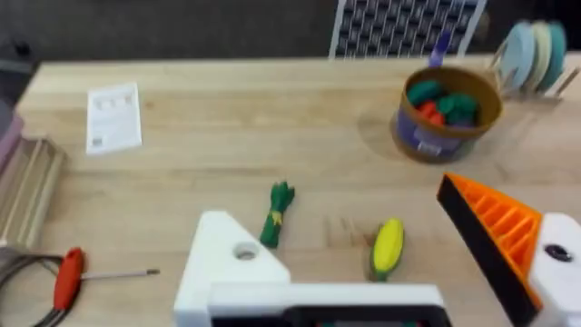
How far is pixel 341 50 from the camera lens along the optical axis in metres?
1.780

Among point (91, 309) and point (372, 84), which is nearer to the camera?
point (91, 309)

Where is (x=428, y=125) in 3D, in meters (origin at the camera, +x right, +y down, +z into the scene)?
(0.199, -0.058, 0.468)

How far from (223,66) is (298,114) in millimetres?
204

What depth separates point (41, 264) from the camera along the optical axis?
45.1cm

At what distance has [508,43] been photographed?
24.13 inches

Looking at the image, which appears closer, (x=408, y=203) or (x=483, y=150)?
(x=408, y=203)

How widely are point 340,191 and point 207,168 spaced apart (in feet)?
0.716

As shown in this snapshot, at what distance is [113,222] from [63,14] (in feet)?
8.173

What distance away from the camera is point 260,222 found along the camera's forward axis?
0.486m

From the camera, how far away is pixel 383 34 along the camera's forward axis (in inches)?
64.46

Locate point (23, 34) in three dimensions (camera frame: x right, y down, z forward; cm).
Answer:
(-191.6, -95.3, 239.2)

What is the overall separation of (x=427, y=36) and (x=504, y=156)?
120.2 cm

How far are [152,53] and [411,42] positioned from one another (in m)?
1.745

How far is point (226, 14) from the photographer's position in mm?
2475

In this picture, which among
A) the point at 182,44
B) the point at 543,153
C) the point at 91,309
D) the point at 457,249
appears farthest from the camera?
the point at 182,44

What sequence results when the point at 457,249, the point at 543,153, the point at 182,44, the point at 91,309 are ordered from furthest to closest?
the point at 182,44 > the point at 543,153 > the point at 457,249 > the point at 91,309

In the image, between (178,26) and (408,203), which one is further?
(178,26)

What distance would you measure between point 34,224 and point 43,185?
0.065 m

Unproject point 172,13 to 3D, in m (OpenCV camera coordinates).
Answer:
(-0.836, -1.106, 2.382)

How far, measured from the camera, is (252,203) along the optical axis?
1.650 feet

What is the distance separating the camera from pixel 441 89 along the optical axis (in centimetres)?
54.3

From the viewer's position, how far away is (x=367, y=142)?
1.862 ft
